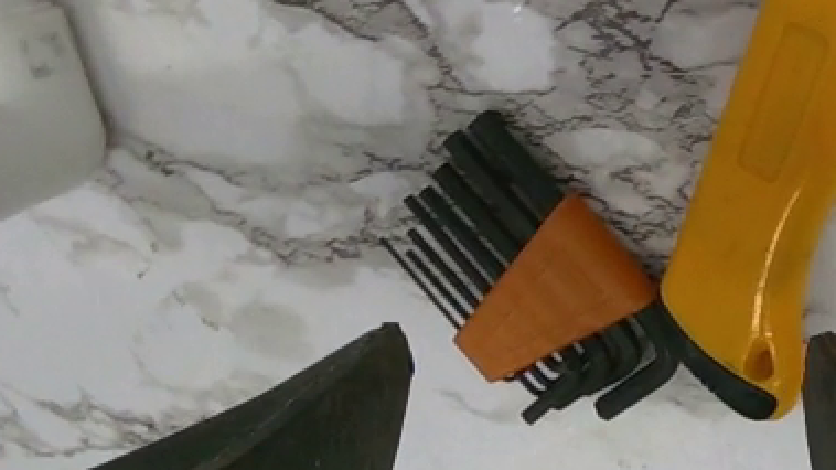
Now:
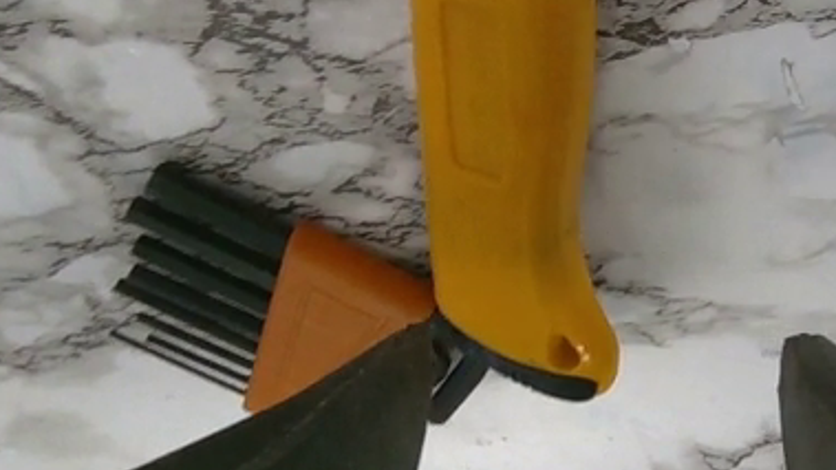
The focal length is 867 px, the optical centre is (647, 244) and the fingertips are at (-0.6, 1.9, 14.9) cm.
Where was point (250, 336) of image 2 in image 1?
[488, 279]
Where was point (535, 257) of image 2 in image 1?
[771, 267]
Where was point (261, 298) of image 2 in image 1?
[513, 248]
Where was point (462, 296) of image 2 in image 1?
[689, 288]
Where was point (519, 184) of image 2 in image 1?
[786, 193]
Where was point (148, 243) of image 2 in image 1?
[448, 171]
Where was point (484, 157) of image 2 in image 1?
[765, 162]
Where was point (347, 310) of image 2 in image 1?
[582, 278]
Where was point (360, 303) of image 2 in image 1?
[594, 276]
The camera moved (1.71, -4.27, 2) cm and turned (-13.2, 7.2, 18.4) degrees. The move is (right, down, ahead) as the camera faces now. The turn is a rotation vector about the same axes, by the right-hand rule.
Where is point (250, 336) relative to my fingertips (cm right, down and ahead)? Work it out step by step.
Same point in image 1: (488, 279)
Lens distortion: small
With the camera's turn undone = (488, 279) rotated by (13.2, -7.2, -18.4) degrees = (359, 148)
Parallax in y = 148 − 336 = -188 px
Pixels from centre = 148 − 244 = -96 px
Depth = (focal length × move down − pixels from centre × move ahead) ÷ parallax = (867 × (-4.27) − (-96) × 2) ÷ (-188) = (-3702.09 − (-192)) ÷ (-188) = -3510.09 ÷ (-188) = 18.7 cm
Right of the camera = (x − centre x) × depth ÷ focal length = (250 − 647) × 18.7 ÷ 867 = -8.6 cm
Down from the camera = (y − centre y) × depth ÷ focal length = (336 − 244) × 18.7 ÷ 867 = 2.0 cm
Offset = (right, down, depth) − fingertips = (-8.6, 2.0, 18.7) − (-0.6, 1.9, 14.9) = (-8.0, 0.1, 3.8) cm
Would closing now pinch that exact spot? no
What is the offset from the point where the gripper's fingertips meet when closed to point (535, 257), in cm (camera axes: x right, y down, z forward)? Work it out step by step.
Same point in image 1: (771, 267)
Lens distortion: small
With the camera's turn undone = (771, 267) rotated by (13.2, -7.2, -18.4) degrees = (633, 45)
Parallax in y = 45 − 257 = -212 px
Pixels from centre = 45 − 244 = -199 px
Depth = (focal length × move down − pixels from centre × move ahead) ÷ parallax = (867 × (-4.27) − (-199) × 2) ÷ (-212) = (-3702.09 − (-398)) ÷ (-212) = -3304.09 ÷ (-212) = 15.6 cm
Right of the camera = (x − centre x) × depth ÷ focal length = (535 − 647) × 15.6 ÷ 867 = -2.0 cm
Down from the camera = (y − centre y) × depth ÷ focal length = (257 − 244) × 15.6 ÷ 867 = 0.2 cm
Offset = (right, down, depth) − fingertips = (-2.0, 0.2, 15.6) − (-0.6, 1.9, 14.9) = (-1.4, -1.7, 0.7) cm
Would closing now pinch that exact spot? no
